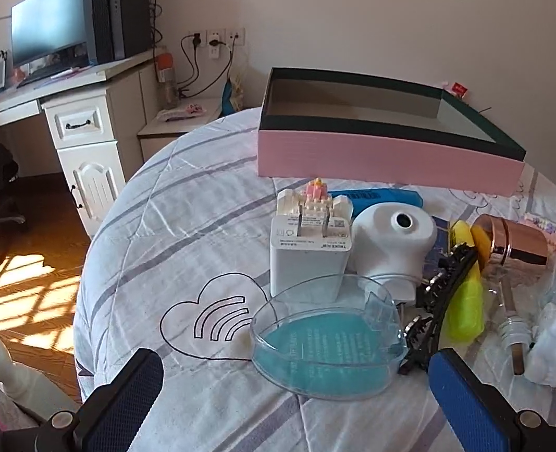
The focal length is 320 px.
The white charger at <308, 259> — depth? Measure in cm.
15.9 centimetres.
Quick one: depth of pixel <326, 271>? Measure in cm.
16.5 centimetres.
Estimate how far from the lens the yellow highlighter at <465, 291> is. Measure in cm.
16.2 centimetres.
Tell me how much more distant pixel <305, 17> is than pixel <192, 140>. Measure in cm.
84.3 centimetres.
